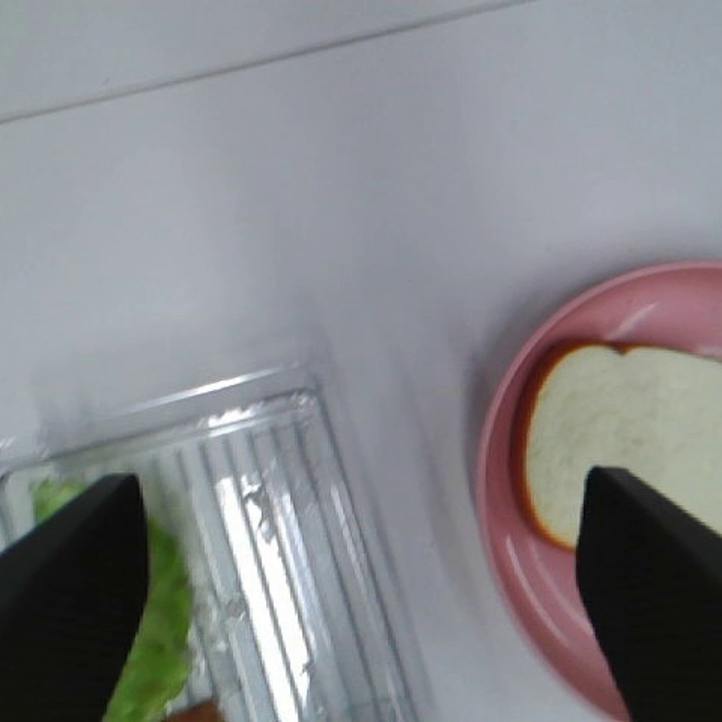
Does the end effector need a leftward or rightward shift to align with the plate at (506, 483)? The plate at (506, 483)? right.
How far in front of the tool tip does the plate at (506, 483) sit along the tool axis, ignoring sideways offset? 18.2 cm along the approach axis.
